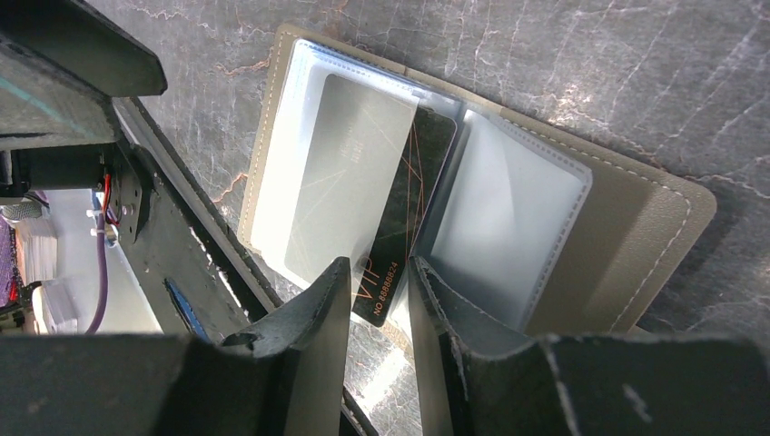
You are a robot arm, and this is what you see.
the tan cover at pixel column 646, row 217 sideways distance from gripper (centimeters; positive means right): 6.9
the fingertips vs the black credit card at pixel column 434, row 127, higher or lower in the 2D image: lower
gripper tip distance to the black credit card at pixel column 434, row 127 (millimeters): 55
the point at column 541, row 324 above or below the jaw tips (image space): below
